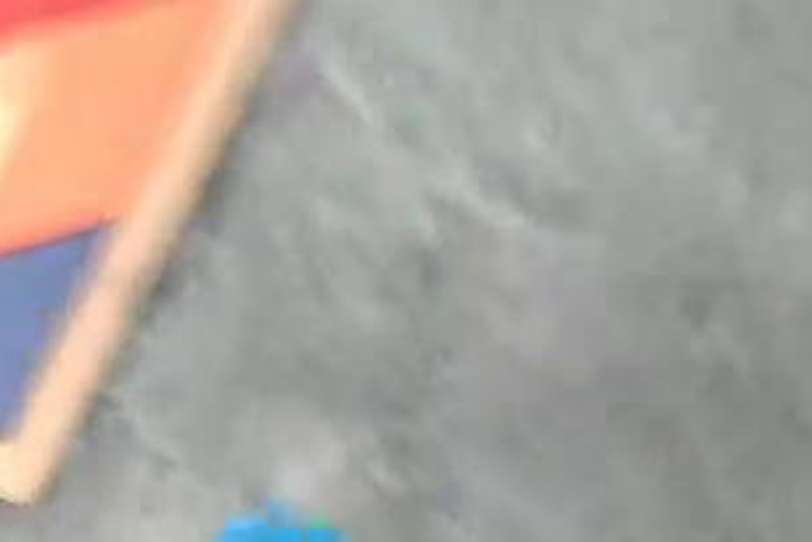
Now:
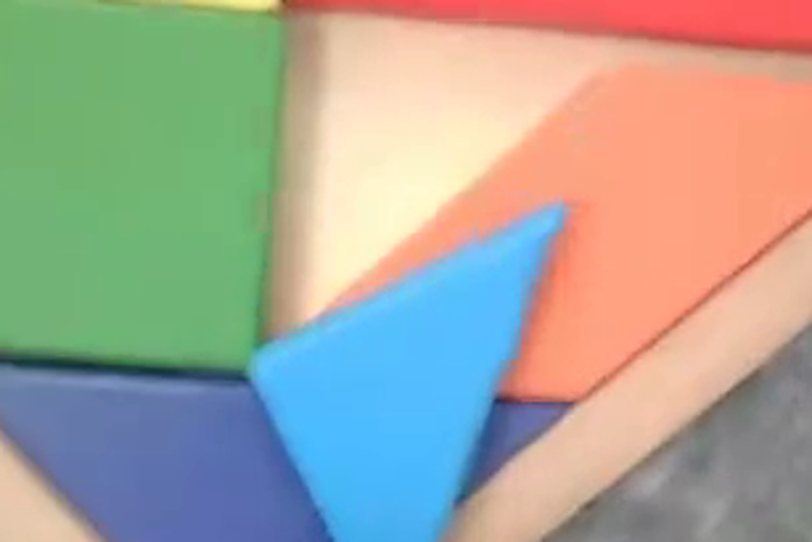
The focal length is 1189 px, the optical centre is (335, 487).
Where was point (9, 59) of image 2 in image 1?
out of view
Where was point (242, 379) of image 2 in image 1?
out of view
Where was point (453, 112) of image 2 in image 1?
out of view
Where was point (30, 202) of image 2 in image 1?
out of view
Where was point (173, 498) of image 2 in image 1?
out of view
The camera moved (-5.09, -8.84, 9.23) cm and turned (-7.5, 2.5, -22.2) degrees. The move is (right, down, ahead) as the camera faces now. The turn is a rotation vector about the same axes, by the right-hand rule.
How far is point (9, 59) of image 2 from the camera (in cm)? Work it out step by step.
Match in image 1: out of view, so can't triangulate
Depth by eye ≈ 11.9 cm
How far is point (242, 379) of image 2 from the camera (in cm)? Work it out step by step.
Match in image 1: out of view, so can't triangulate
Depth by eye ≈ 13.1 cm
